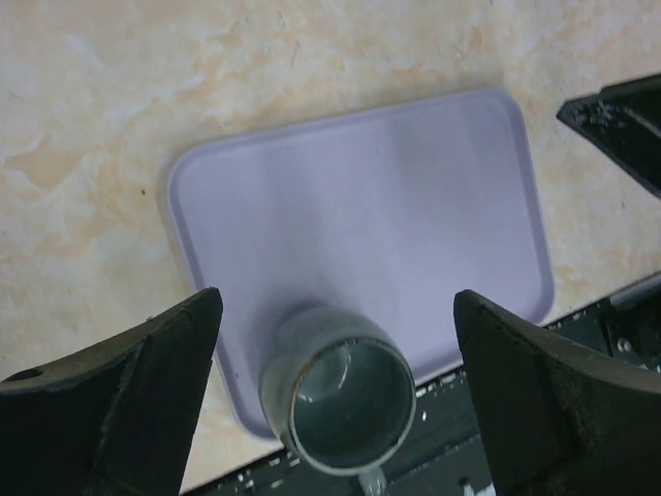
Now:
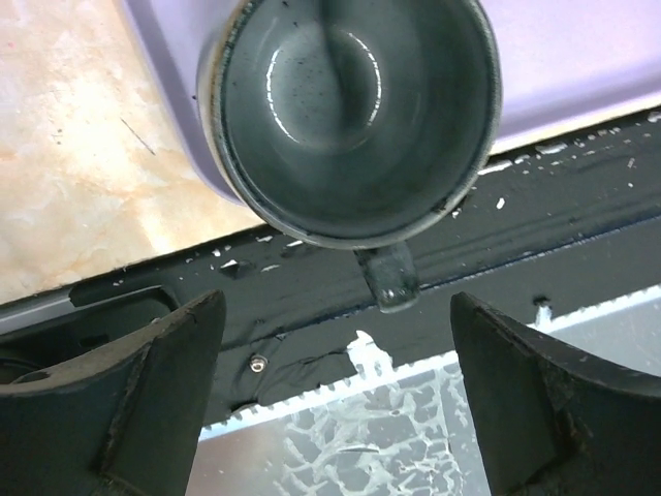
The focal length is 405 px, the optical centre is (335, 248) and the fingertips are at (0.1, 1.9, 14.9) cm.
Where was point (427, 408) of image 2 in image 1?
out of view
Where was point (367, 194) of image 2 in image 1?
[346, 429]
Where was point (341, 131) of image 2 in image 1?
[326, 388]
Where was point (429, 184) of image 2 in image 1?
[385, 426]
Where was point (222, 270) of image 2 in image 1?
[244, 491]
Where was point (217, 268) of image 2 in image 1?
[240, 490]
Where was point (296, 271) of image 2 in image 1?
[295, 484]
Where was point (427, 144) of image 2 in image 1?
[378, 397]
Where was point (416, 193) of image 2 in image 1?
[379, 432]
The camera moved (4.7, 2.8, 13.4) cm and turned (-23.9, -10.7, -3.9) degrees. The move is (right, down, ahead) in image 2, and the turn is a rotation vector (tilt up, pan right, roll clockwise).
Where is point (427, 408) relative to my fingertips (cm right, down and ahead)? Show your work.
In image 1: out of view, so can't triangulate
Depth by eye ~ 28.4 cm
Right of the camera = (x - centre x) * depth / focal length = (427 - 335) * 28.4 / 405 = 6.5 cm
Down from the camera = (y - centre y) * depth / focal length = (408 - 248) * 28.4 / 405 = 11.2 cm
Offset = (right, down, depth) - fingertips = (6.5, 11.2, 28.4) - (0.1, 1.9, 14.9) = (6.4, 9.3, 13.5) cm
Between the fingers? no
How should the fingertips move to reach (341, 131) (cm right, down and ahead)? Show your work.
In image 1: (326, 388)
Lens distortion: small
With the camera's turn undone = (326, 388) rotated by (23.9, 10.7, 3.9) degrees = (398, 216)
Disparity in y = 216 - 131 = 85 px
Pixels from centre = 216 - 248 = -32 px
Depth = (focal length * move down - pixels from centre * move ahead) / disparity = (405 * 2.8 - (-32) * 13.4) / 85 = (1134 - (-428.8)) / 85 = 1562.8 / 85 = 18.4 cm
Right of the camera = (x - centre x) * depth / focal length = (341 - 335) * 18.4 / 405 = 0.3 cm
Down from the camera = (y - centre y) * depth / focal length = (131 - 248) * 18.4 / 405 = -5.3 cm
Offset = (right, down, depth) - fingertips = (0.3, -5.3, 18.4) - (0.1, 1.9, 14.9) = (0.2, -7.2, 3.5) cm
Between the fingers? no
